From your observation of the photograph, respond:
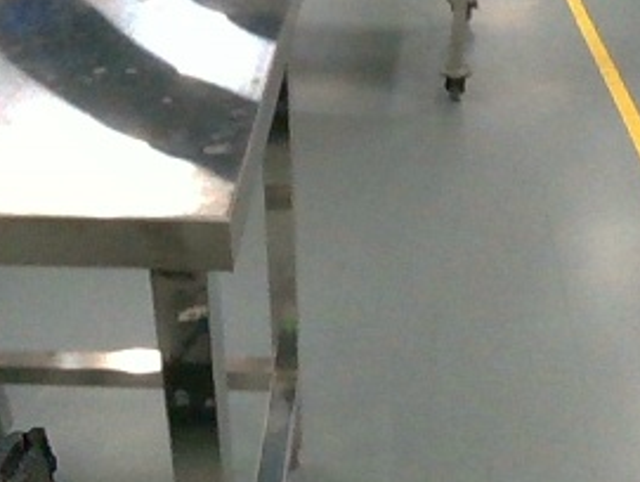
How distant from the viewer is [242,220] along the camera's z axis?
609 millimetres

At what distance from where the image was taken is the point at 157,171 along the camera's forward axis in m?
0.644

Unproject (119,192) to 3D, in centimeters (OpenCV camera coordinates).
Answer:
(-12.9, -3.1, 61.6)

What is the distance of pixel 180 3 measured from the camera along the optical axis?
98.7cm

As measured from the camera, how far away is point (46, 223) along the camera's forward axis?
58.9cm

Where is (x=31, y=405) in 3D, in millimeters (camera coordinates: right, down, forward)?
(-497, 284, 1651)

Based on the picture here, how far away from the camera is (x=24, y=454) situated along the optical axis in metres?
0.093

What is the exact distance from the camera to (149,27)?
3.029 feet

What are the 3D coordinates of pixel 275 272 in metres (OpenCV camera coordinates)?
(-0.060, 0.043, 1.287)

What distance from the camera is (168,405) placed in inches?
26.15

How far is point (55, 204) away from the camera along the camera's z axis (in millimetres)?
602

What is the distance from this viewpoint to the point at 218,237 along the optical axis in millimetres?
586
